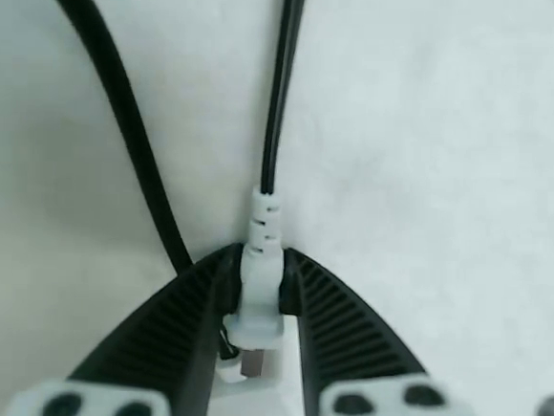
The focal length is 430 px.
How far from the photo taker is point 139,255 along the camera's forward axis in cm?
14.2

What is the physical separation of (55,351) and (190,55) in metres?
0.133

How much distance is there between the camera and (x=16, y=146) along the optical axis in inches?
4.72

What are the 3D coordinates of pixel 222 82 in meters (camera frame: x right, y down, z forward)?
(-0.014, -0.033, 0.112)

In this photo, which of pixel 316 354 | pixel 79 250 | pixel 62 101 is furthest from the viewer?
pixel 79 250

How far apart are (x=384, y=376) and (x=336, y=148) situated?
62 millimetres

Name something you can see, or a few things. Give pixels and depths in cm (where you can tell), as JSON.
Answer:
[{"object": "white block", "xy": [252, 399], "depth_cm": 17.8}, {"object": "thin black cord", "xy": [279, 92]}, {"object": "plug", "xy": [259, 298], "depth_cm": 12.8}]

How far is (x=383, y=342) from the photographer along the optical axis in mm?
95

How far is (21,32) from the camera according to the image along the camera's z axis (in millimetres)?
103

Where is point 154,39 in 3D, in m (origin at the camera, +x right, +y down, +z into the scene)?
(-0.030, -0.042, 0.106)

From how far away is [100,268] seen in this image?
0.478ft

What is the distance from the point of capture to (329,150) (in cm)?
12.4

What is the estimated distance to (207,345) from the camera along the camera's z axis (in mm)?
101

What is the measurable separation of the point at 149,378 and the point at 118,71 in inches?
2.83

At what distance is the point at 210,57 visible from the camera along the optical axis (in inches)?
4.28

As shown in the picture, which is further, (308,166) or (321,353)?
(308,166)

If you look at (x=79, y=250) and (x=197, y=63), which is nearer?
(x=197, y=63)
